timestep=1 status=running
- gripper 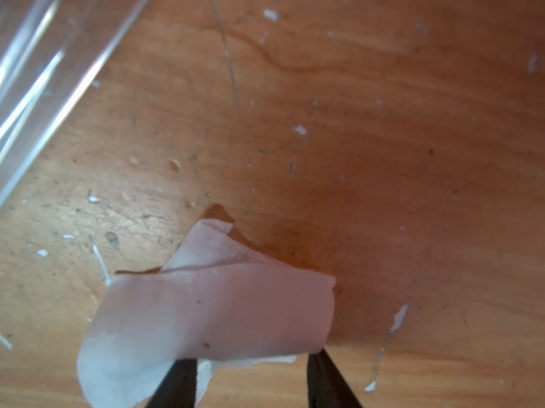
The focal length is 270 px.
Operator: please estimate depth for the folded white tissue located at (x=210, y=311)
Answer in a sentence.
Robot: The folded white tissue located at (x=210, y=311) lies at roughly 8.4 centimetres from the camera.
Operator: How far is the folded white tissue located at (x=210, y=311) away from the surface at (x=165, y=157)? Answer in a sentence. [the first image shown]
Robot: The 3D distance between the folded white tissue located at (x=210, y=311) and the surface at (x=165, y=157) comes to 4.6 centimetres.
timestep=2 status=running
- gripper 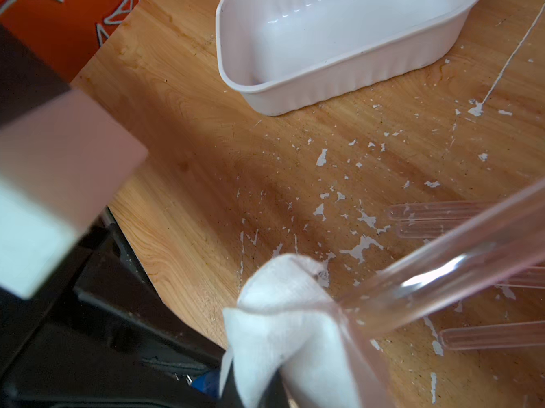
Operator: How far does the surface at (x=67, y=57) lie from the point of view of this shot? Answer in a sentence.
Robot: The surface at (x=67, y=57) lies at roughly 51.2 centimetres from the camera.
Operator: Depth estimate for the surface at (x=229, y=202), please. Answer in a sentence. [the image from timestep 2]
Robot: The depth of the surface at (x=229, y=202) is 31.4 centimetres.
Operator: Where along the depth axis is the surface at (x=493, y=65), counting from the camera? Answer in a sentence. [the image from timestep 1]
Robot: Measured from the camera, the surface at (x=493, y=65) is 7.6 centimetres away.
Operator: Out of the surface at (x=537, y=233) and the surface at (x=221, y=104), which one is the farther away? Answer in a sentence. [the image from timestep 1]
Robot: Of the surface at (x=537, y=233) and the surface at (x=221, y=104), the one sitting further away is the surface at (x=537, y=233).
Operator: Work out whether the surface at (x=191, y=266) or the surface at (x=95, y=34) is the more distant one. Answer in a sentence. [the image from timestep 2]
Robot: Of the surface at (x=191, y=266) and the surface at (x=95, y=34), the one sitting further away is the surface at (x=95, y=34).
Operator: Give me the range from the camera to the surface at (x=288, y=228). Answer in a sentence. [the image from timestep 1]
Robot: The distance from the camera to the surface at (x=288, y=228) is 8.8 centimetres.
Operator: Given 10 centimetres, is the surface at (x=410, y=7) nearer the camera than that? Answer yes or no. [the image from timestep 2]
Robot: No
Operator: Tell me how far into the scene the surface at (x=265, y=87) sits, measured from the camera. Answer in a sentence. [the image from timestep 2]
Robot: The distance from the camera to the surface at (x=265, y=87) comes out to 26.3 centimetres.
